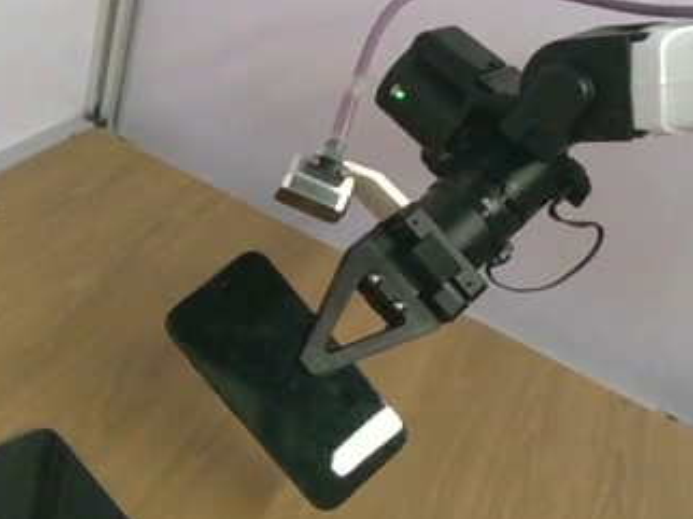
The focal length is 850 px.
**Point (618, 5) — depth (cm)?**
66.9 cm

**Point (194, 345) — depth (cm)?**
47.6 cm

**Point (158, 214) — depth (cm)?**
76.3 cm

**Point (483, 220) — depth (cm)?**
48.6 cm

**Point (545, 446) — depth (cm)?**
66.9 cm

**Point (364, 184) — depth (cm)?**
49.9 cm

